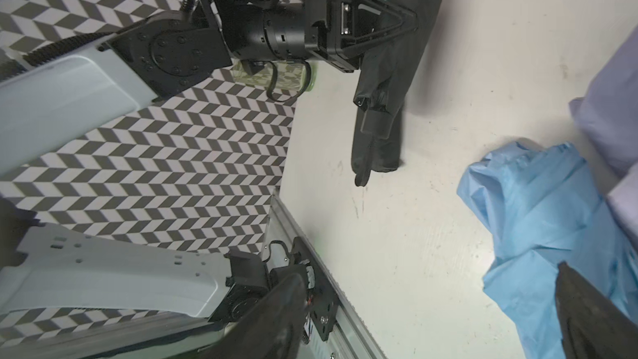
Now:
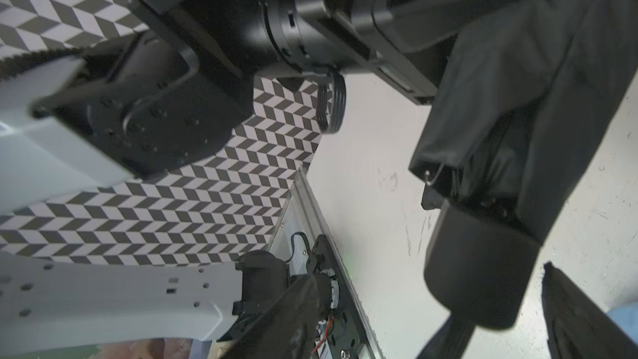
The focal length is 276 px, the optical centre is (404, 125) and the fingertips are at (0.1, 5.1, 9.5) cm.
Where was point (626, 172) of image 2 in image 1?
[463, 96]
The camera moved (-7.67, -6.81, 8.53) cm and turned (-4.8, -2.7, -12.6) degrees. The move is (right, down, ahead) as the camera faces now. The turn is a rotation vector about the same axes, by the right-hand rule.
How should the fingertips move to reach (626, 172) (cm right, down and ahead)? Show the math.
In image 1: (463, 96)
Lens distortion: small
Without the rotation = (463, 96) rotated by (4.8, 2.7, 12.6) degrees = (485, 87)
Parallax in x = 485 − 626 = -141 px
Pixels from centre = 485 − 404 = 81 px
Depth = (focal length × move right − pixels from centre × move ahead) / parallax = (276 × (-7.67) − 81 × 8.53) / (-141) = (-2116.92 − 690.93) / (-141) = -2807.85 / (-141) = 19.9 cm
Right of the camera ≈ 16.0 cm
Down from the camera ≈ 3.1 cm
Offset = (right, down, depth) − fingertips = (16.0, 3.1, 19.9) − (0.1, 5.1, 9.5) = (15.9, -2.0, 10.4) cm
Between the fingers? no
